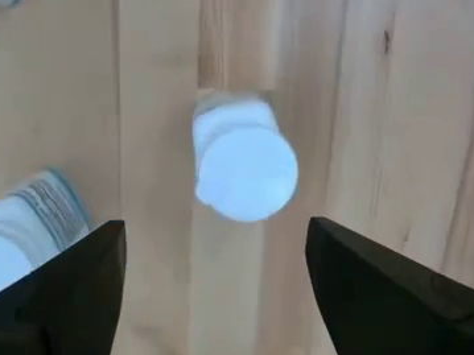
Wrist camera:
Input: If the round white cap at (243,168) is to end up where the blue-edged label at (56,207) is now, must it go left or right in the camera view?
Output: Left.
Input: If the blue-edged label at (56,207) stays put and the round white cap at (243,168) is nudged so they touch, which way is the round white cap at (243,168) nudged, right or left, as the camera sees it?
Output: Left.
